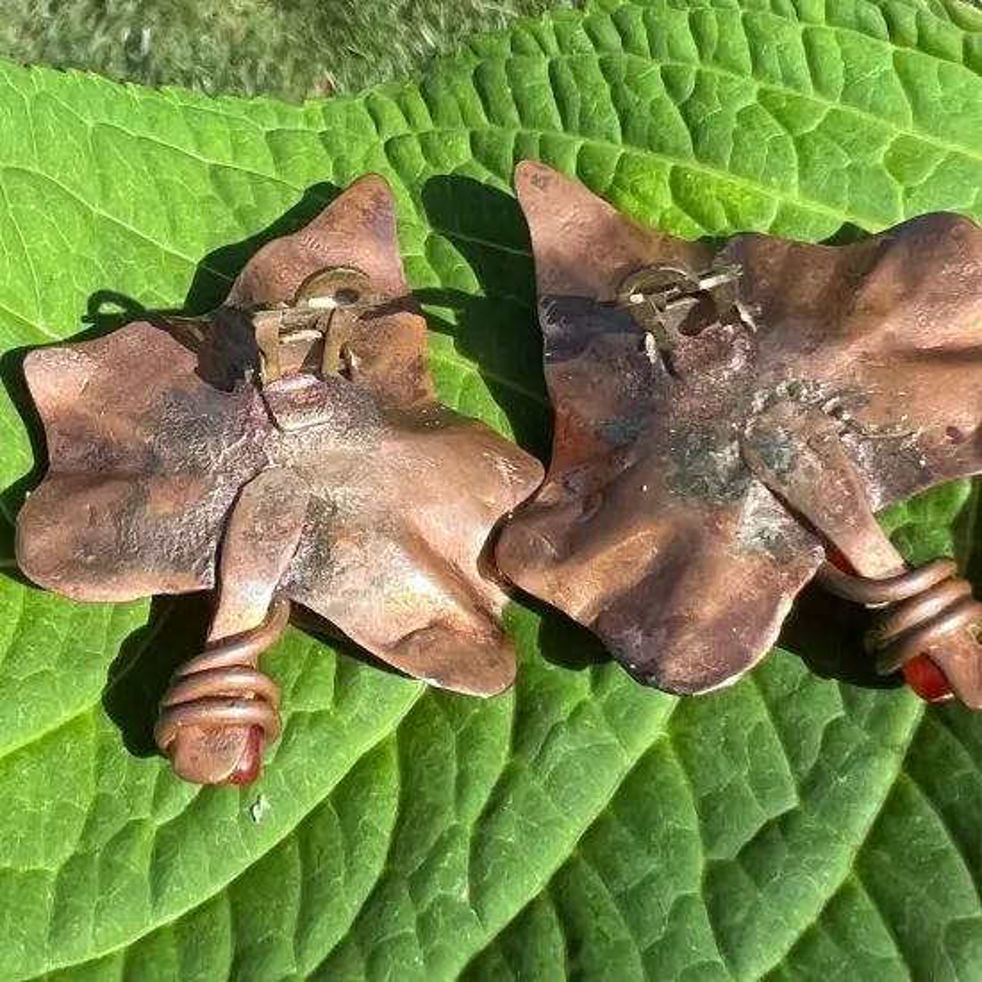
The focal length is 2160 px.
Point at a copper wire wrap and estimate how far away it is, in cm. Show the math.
Position in the image: (225, 686)
Edge pixels: (158, 745), (288, 622)
Size in pixels = √((288 - 158)² + (745 - 622)²) = 179 px
True size ≈ 1.6 cm
Distance = focal length · true size / size in pixels = 2160 · 1.6 / 179 = 19.3 cm
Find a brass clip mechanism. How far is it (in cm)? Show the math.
Position in the image: (681, 302)
Edge pixels: (618, 306), (738, 299)
Size in pixels = √((738 - 618)² + (306 - 299)²) = 120 px
True size ≈ 1.1 cm
Distance = focal length · true size / size in pixels = 2160 · 1.1 / 120 = 19.8 cm
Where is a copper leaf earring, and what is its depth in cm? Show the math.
Position in the image: (279, 481)
Edge pixels: (247, 266), (257, 770)
Size in pixels = √((257 - 247)² + (770 - 266)²) = 504 px
True size ≈ 4.7 cm
Distance = focal length · true size / size in pixels = 2160 · 4.7 / 504 = 20.1 cm
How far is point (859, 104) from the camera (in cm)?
22.5
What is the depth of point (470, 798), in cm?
20.0
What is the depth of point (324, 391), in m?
0.207
